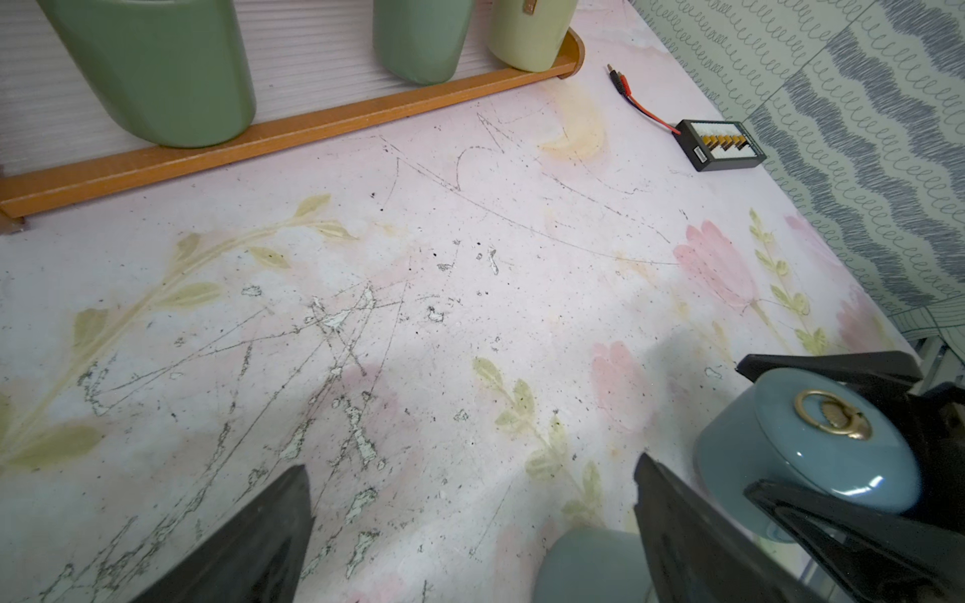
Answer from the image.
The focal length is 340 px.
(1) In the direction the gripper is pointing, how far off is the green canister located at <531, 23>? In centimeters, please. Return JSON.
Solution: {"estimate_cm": 32.5}
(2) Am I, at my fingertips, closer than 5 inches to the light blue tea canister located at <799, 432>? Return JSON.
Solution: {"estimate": false}
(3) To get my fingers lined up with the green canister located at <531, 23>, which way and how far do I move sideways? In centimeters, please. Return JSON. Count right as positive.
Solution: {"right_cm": 5.2}
